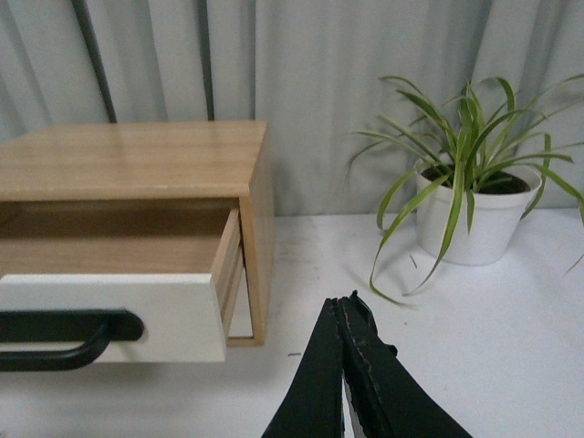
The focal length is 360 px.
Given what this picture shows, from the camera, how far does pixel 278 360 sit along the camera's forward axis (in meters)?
0.427

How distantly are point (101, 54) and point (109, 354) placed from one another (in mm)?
477

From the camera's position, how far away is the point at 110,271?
1.189ft

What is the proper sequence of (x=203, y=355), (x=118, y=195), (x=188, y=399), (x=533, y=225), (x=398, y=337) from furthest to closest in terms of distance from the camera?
1. (x=533, y=225)
2. (x=398, y=337)
3. (x=188, y=399)
4. (x=118, y=195)
5. (x=203, y=355)

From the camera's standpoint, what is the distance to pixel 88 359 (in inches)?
9.15

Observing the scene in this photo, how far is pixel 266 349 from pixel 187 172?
0.758ft

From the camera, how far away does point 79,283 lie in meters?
0.237

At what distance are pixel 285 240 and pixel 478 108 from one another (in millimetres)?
378

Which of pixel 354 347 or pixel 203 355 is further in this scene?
pixel 203 355

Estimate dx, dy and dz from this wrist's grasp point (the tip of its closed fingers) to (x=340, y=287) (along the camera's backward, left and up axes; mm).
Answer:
(-444, -64, -74)

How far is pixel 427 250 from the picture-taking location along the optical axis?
61.6 cm

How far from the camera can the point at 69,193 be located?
0.336 meters

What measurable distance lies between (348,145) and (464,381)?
0.417 m

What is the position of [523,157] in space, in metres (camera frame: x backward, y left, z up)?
(-0.492, -0.315, 0.090)

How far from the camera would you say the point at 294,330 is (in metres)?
0.468

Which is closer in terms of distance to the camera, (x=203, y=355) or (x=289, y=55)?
(x=203, y=355)

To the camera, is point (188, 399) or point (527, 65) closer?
point (188, 399)

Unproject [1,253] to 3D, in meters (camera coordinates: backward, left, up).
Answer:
(-0.395, 0.320, -0.033)

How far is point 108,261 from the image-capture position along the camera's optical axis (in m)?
0.377

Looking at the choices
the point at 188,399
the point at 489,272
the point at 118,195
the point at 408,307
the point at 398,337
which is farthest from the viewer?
the point at 489,272

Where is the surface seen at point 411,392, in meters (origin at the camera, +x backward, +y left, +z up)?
(-0.066, -0.022, -0.031)

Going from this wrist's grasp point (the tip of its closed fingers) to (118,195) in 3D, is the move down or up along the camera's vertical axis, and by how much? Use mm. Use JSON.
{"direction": "up", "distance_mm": 48}

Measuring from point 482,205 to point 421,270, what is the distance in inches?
5.38

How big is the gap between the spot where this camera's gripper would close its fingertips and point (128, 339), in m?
0.209

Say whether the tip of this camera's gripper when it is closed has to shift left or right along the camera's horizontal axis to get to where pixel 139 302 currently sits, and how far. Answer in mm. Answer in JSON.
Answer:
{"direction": "left", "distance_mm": 112}

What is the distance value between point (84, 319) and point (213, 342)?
0.089m

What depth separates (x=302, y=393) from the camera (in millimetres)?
66
